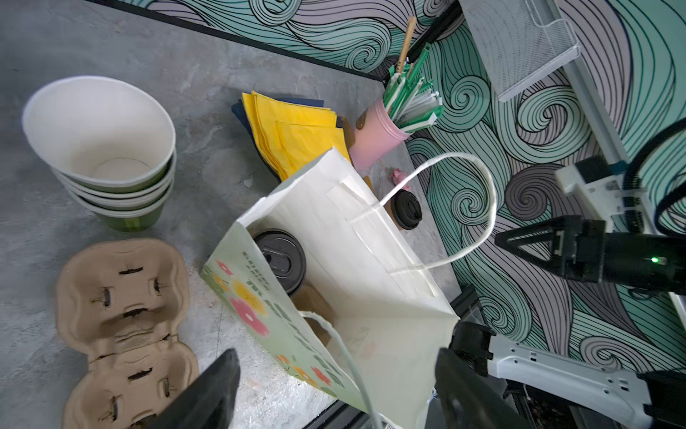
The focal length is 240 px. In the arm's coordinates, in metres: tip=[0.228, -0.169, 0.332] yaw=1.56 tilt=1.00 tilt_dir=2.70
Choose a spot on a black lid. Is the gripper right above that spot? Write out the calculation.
Black lid: at (279, 246)
Where the gripper would land: (210, 341)
Error right in the image ≈ 0.043 m
Error up in the image ≈ 0.103 m
Image right, in the arm's axes = (cos(yaw), sin(yaw)) = (cos(1.56), sin(1.56)) = (0.011, 1.000)
Image up, in the arm's axes = (-sin(yaw), cos(yaw)) = (-1.000, 0.011)
Move = error right × image right + error up × image up = 0.043 × (0.011, 1.000) + 0.103 × (-1.000, 0.011) = (-0.103, 0.044) m
New position = tip + move = (0.228, -0.169) + (-0.103, 0.044) = (0.125, -0.125) m
Length of the move = √((-0.103)² + 0.044²) = 0.112 m
Lined up (within 0.02 m)? 0.112 ≥ 0.02, so no
